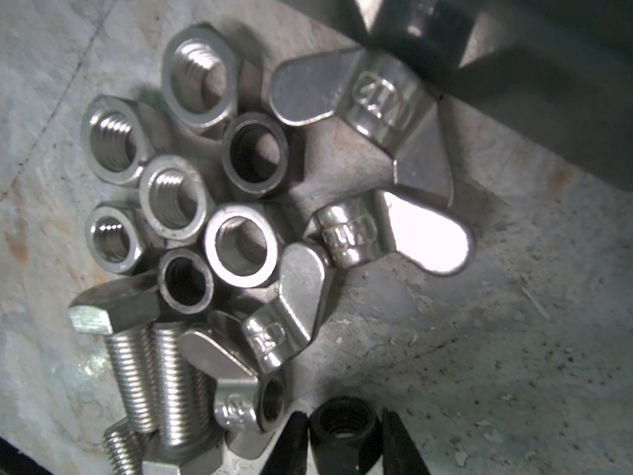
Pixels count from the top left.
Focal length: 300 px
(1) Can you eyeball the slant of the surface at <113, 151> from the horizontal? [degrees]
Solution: 18
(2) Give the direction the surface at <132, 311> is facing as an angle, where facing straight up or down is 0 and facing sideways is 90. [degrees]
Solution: 60
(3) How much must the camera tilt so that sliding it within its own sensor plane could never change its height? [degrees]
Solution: 18
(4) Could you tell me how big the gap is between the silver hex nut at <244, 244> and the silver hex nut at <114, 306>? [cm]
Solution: 2
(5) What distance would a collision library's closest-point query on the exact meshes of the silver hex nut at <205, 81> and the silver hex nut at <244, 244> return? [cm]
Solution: 2
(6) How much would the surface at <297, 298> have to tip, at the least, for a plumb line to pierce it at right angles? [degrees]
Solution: 3
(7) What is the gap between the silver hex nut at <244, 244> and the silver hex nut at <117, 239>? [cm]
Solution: 2
